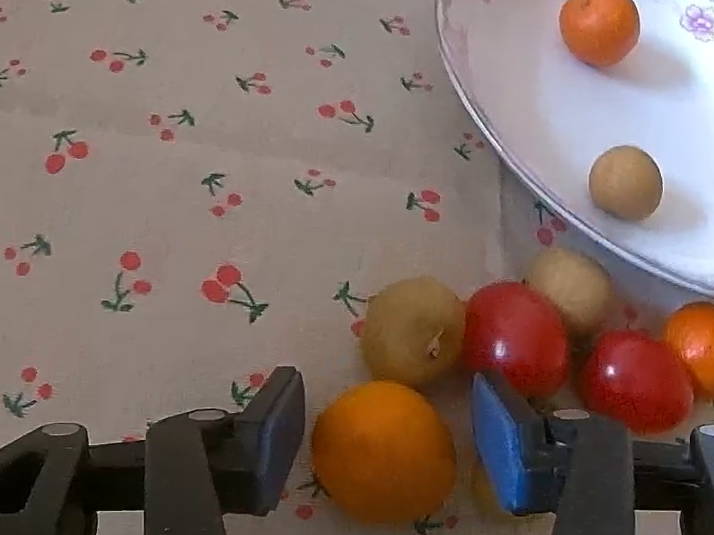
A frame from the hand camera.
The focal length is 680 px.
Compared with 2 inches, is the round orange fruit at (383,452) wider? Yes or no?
no
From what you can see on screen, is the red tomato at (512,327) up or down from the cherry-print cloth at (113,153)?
down
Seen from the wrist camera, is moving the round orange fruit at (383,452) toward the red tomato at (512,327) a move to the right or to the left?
right
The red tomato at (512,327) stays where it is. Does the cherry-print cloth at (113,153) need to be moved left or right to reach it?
right
